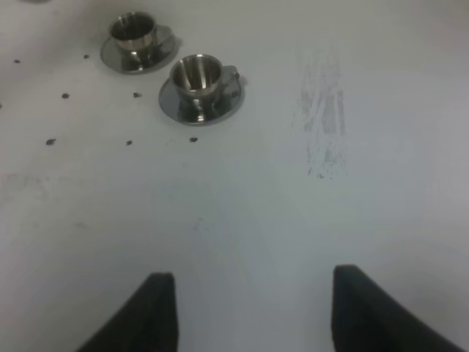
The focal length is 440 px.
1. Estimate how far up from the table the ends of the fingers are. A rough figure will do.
23cm
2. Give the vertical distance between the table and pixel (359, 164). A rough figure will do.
0cm
